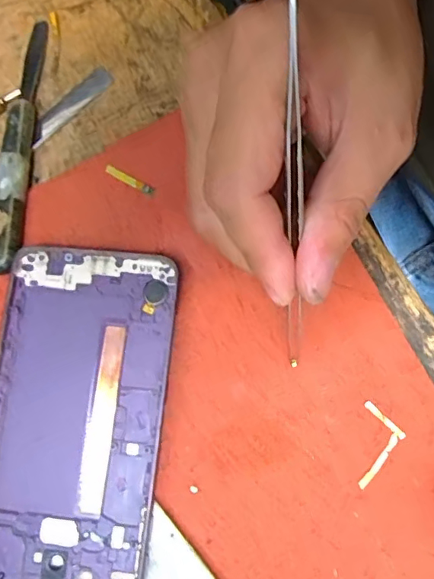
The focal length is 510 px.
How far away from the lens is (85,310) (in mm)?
230

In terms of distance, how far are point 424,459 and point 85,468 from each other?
5.59 inches

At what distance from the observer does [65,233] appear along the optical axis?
0.244 metres

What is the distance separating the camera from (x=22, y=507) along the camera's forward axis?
210 millimetres

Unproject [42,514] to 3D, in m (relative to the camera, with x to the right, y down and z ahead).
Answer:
(-0.072, 0.093, 0.209)

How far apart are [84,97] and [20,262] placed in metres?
0.091

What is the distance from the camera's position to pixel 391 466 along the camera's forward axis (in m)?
0.204

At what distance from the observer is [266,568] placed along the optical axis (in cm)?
20.2

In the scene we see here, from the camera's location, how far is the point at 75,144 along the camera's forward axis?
0.262m

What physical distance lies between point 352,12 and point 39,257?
0.520 ft

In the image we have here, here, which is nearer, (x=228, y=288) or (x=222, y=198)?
(x=222, y=198)

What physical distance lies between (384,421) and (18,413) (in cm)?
15.6

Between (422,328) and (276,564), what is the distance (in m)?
0.119

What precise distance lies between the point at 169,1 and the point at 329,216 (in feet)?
0.548

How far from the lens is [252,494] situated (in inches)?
8.25

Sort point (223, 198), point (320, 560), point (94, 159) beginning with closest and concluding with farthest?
1. point (223, 198)
2. point (320, 560)
3. point (94, 159)

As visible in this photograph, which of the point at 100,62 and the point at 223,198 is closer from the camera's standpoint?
the point at 223,198

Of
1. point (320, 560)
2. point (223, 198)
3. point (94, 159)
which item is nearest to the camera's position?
point (223, 198)

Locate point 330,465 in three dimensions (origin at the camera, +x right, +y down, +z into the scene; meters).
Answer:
(0.048, 0.075, 0.209)

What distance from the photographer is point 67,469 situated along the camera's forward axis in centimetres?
21.4

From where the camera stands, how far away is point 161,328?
0.224m

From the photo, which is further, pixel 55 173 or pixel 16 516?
pixel 55 173

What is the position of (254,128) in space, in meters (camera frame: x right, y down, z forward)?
(0.011, -0.048, 0.157)
